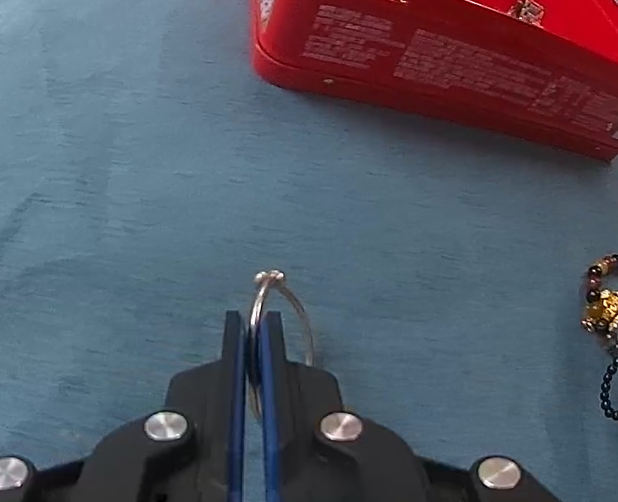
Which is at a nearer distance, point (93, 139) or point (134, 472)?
point (134, 472)

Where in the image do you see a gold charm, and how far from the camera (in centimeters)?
[605,309], 21.9 centimeters

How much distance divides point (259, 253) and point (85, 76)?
10.6cm

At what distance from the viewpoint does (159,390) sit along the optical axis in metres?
0.14

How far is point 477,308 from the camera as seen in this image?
199 millimetres

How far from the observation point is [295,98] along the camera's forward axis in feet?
0.73

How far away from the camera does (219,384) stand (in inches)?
3.67

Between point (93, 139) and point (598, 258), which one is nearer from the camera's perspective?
point (93, 139)

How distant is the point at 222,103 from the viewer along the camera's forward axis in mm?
206

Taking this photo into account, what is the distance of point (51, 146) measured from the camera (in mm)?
169

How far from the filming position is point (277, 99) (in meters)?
0.22

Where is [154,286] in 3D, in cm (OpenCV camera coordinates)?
(-5.0, 1.2, 15.9)

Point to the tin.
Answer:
(415,60)

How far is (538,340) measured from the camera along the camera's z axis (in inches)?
7.93

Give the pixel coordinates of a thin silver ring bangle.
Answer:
(284, 313)

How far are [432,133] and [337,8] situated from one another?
8.1 cm

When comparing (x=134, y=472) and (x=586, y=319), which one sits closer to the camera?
(x=134, y=472)

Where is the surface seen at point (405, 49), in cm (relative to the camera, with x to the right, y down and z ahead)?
(4.4, -8.8, 21.0)

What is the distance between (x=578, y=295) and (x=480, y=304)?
0.07 m

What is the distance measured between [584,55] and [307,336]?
19.1 cm
